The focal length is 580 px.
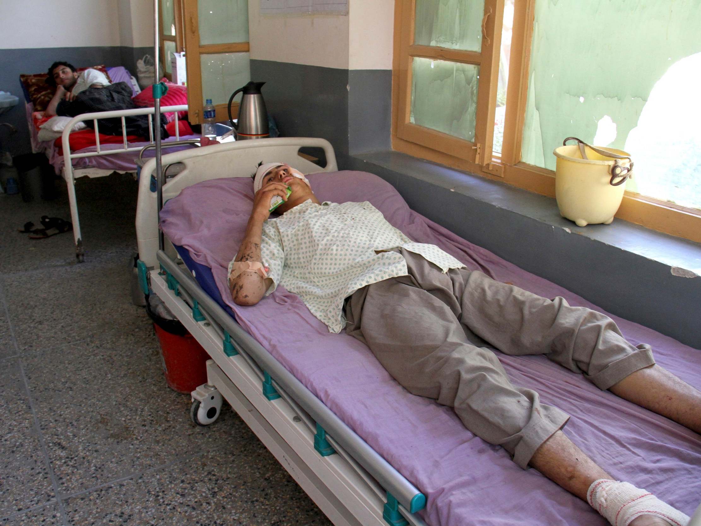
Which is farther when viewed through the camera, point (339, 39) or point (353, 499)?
point (339, 39)

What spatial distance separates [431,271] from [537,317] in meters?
0.37

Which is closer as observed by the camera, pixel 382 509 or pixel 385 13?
pixel 382 509

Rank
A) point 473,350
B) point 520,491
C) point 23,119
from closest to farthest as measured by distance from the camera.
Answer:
point 520,491
point 473,350
point 23,119

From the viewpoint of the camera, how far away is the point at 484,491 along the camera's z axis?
3.95 feet

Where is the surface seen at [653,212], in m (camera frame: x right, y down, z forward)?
(1.05, -0.17, 2.02)

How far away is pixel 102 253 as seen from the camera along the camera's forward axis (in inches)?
151

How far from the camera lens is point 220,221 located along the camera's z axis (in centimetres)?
237

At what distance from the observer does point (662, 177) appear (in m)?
2.00

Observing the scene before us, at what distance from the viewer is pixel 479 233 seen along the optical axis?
7.97ft

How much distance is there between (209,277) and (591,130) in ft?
4.93

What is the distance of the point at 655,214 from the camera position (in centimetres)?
202

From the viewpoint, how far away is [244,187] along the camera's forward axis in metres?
2.63

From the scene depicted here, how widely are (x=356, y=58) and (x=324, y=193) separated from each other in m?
0.76

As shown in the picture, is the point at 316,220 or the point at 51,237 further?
the point at 51,237

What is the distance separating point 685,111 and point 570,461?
4.18 ft

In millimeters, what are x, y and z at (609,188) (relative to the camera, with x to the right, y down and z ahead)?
(884, -253, 1990)

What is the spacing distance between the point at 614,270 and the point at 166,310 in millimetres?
1703

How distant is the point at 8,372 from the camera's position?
8.09 feet

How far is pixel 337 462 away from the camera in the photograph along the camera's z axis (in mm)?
1413

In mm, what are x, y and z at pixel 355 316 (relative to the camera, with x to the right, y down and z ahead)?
(16, 166, 1818)

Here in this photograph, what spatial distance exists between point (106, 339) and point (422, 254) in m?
1.65

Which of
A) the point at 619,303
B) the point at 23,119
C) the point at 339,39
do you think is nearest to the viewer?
the point at 619,303
